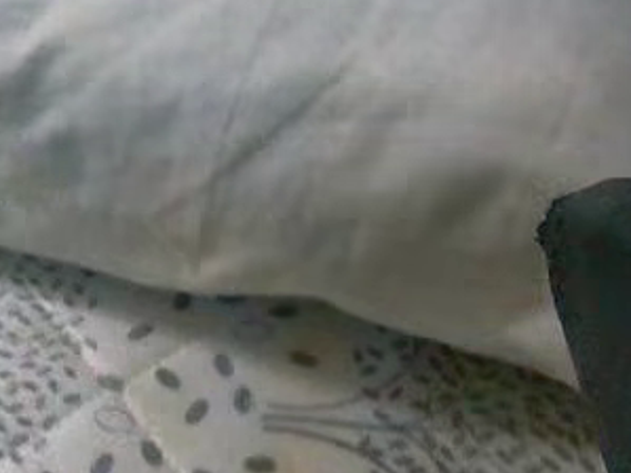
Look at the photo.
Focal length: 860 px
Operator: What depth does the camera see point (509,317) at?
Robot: Roughly 19.6 centimetres
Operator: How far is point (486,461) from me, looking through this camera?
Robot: Roughly 24.3 centimetres
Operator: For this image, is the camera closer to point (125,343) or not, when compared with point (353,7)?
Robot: No
